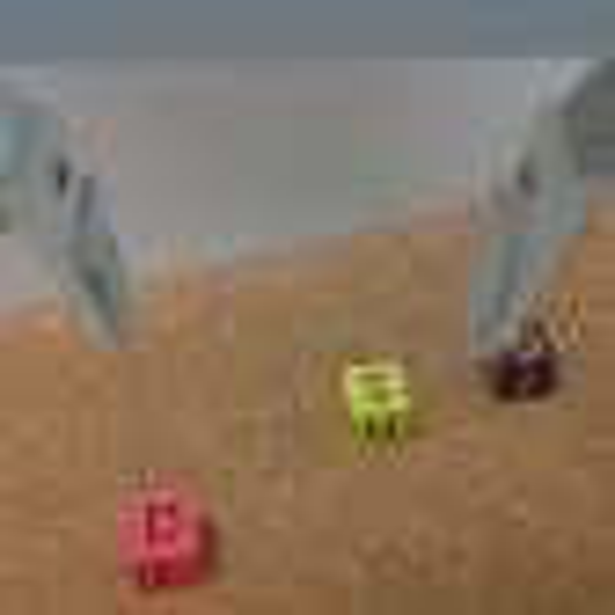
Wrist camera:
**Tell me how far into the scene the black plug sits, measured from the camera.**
No black plug in view, so I can't say.

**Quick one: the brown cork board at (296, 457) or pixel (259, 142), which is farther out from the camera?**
That would be pixel (259, 142).

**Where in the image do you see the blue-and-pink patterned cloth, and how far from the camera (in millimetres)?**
The camera can't see the blue-and-pink patterned cloth from here.

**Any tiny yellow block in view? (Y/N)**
Y.

